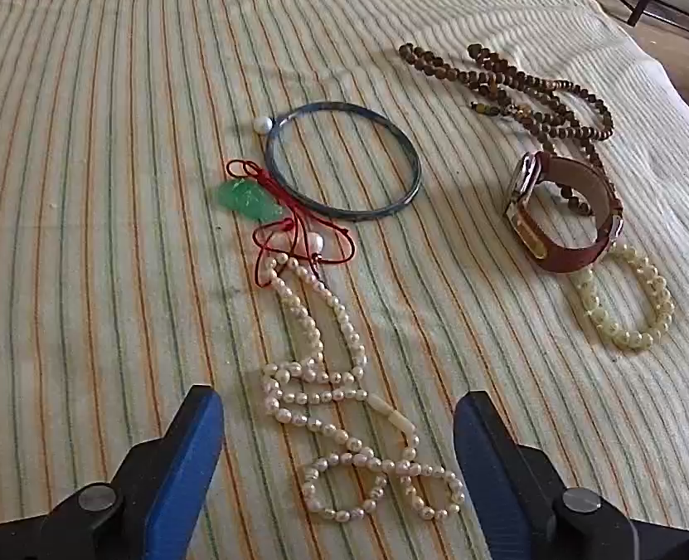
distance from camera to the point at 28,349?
14.3 centimetres
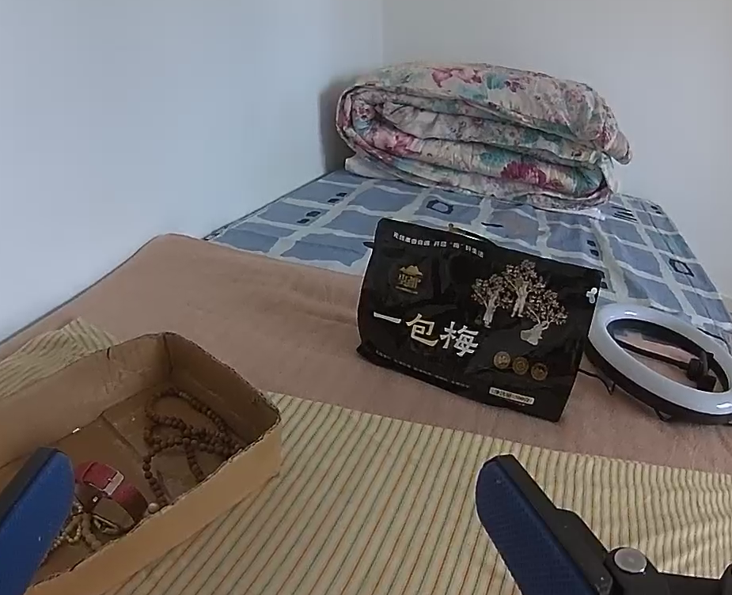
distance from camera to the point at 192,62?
70.8 centimetres
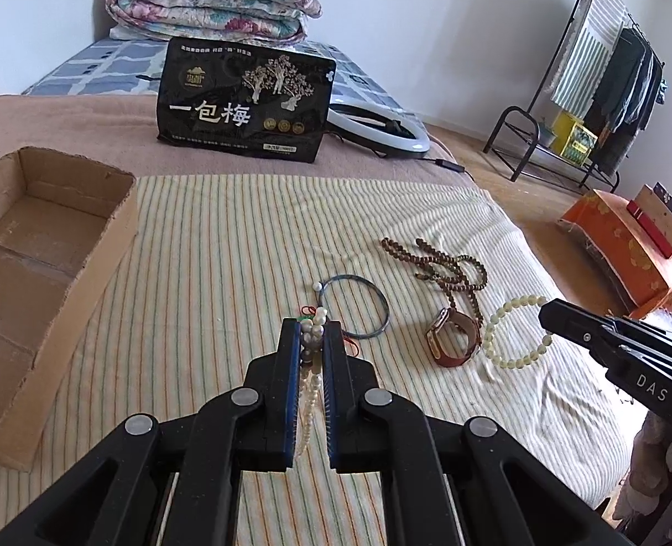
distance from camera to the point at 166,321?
24.1 centimetres
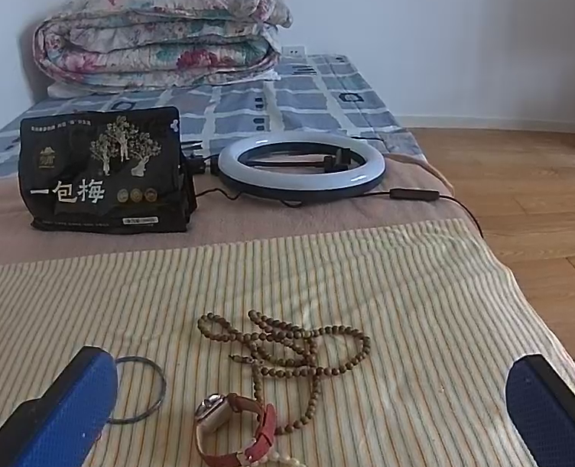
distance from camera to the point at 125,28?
117.3 centimetres
